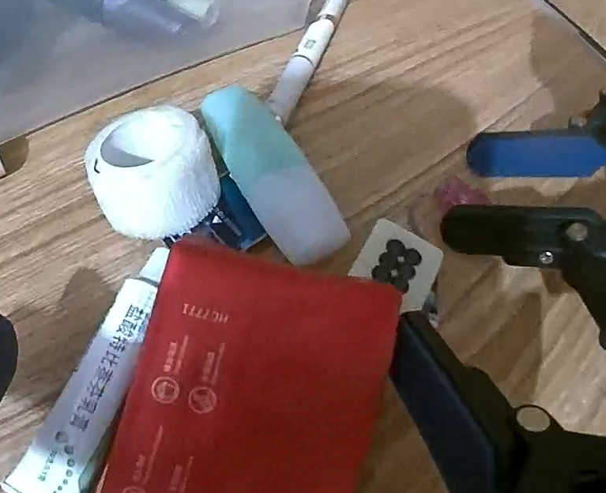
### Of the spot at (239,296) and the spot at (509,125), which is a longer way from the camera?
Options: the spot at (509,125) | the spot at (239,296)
the spot at (509,125)

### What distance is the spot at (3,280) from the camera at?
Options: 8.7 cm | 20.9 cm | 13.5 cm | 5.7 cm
13.5 cm

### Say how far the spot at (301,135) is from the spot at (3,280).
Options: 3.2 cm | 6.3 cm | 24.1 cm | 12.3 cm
12.3 cm

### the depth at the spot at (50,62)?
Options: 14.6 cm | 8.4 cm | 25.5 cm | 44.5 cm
14.6 cm

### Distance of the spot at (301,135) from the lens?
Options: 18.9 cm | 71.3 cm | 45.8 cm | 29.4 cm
18.9 cm

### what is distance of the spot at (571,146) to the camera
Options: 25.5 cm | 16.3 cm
16.3 cm

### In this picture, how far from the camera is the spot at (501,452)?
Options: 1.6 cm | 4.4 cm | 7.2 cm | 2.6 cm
7.2 cm

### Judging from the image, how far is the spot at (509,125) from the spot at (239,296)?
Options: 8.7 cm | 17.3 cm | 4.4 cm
17.3 cm

